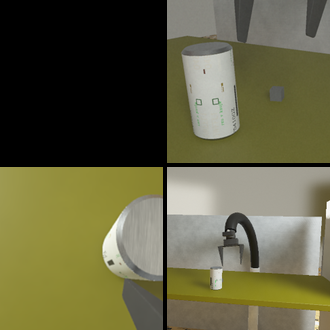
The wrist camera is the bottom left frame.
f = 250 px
1. Say whether the can at x=150, y=240 sits closer to the lens than the point at x=53, y=316 does. Reply YES or NO.
YES.
2. the depth at the point at x=21, y=228 (m)? A rough figure will do. Reply in plain English.
The point at x=21, y=228 lies at roughly 0.30 m from the camera.
3. In this picture, how far from the camera is the point at x=103, y=240 (m)? A rough figure will do. Reply in plain English.
The distance between the lens and the point at x=103, y=240 is 0.30 m.
